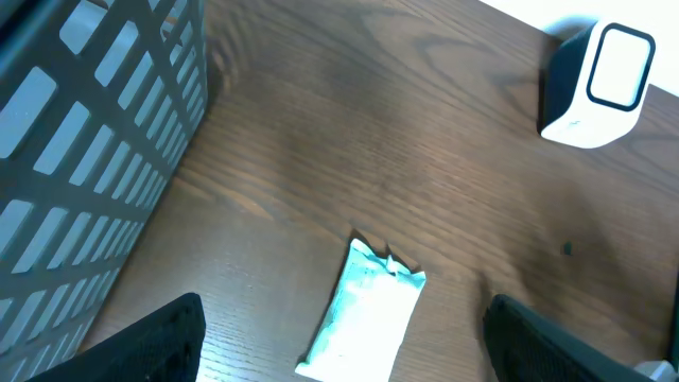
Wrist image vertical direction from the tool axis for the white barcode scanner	up
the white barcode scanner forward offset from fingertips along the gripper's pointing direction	13 in
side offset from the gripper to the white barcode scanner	11 in to the right
